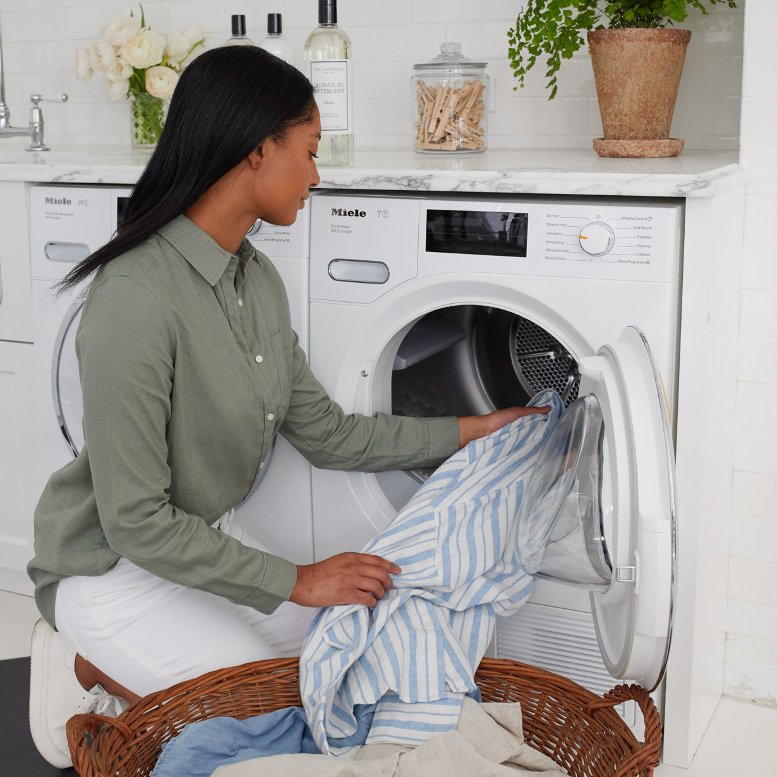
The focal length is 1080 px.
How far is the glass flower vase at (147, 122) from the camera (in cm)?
258.2
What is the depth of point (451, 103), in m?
2.158
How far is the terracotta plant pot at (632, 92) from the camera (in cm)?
192.7
